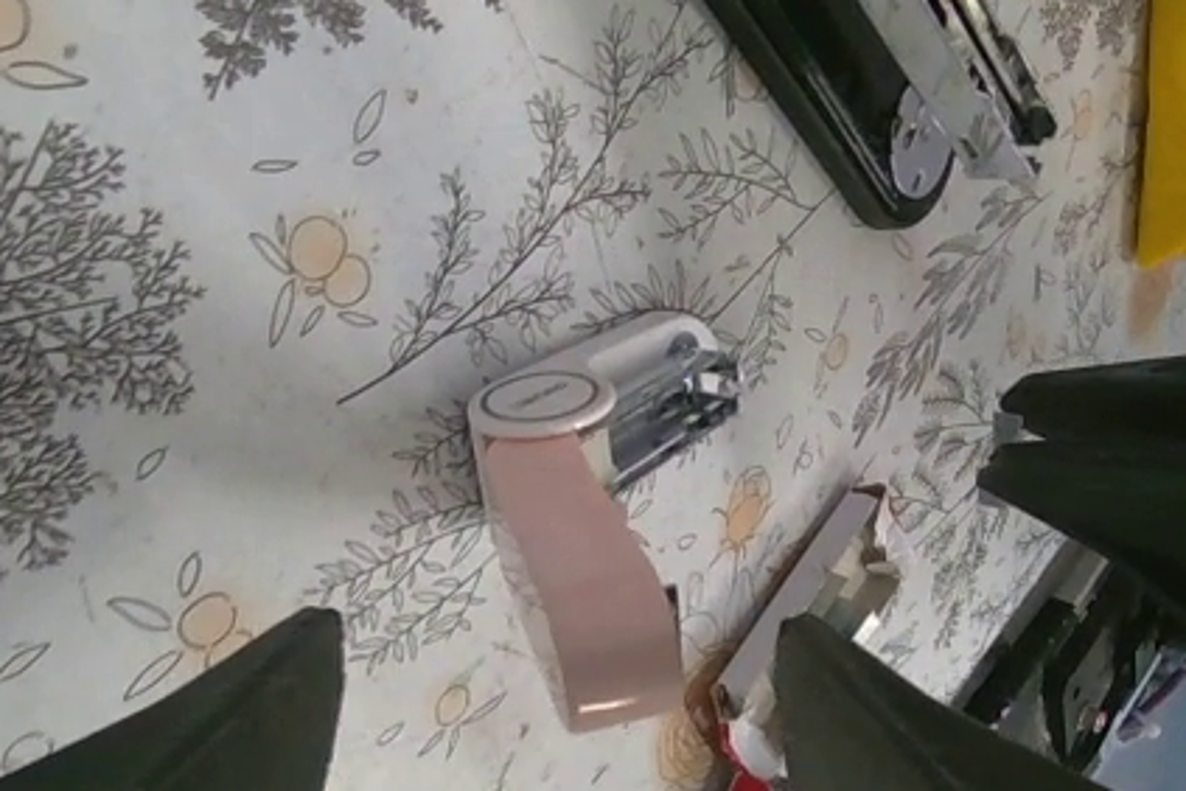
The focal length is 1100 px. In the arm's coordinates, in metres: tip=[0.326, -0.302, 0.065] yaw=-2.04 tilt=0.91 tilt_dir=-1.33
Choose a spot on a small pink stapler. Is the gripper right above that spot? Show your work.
Small pink stapler: pixel (601, 413)
Spot straight below the gripper: (550, 622)
Gap right in the image ≈ 0.037 m
Gap up in the image ≈ 0.018 m
Image right, in the arm's axes = (cos(yaw), sin(yaw)) = (cos(-2.04), sin(-2.04)) = (-0.452, -0.892)
Image up, in the arm's axes = (-sin(yaw), cos(yaw)) = (0.892, -0.452)
Move = gap right * image right + gap up * image up = 0.037 * (-0.452, -0.892) + 0.018 * (0.892, -0.452) = (-0.001, -0.041) m
New position = tip + move = (0.326, -0.302) + (-0.001, -0.041) = (0.325, -0.343) m
Distance to move = sqrt((-0.001)^2 + (-0.041)^2) = 0.041 m
Lined up (within 0.02 m)? 0.041 >= 0.02, so no
